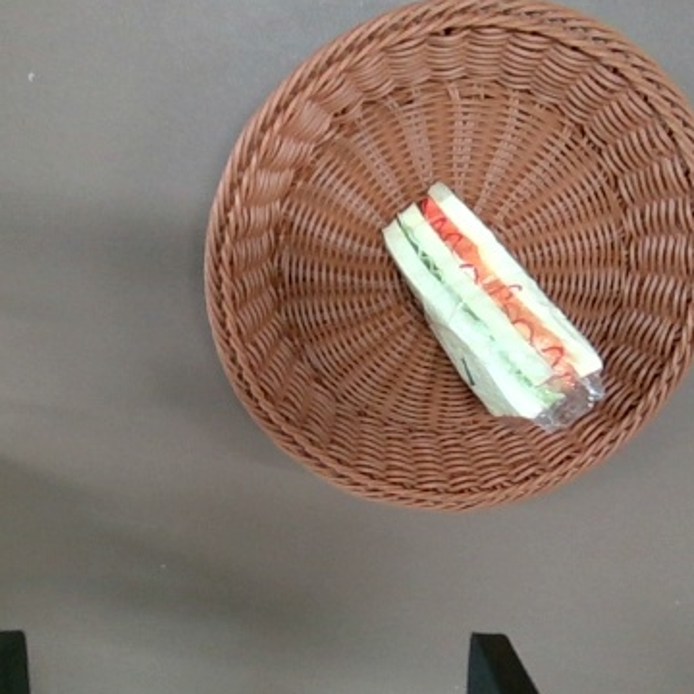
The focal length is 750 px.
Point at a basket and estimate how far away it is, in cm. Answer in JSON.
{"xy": [266, 317], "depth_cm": 46.8}
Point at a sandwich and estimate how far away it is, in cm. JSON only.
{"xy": [488, 307], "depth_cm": 39.7}
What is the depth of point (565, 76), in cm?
40.7
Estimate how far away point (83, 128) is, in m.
0.45
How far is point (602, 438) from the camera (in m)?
0.46
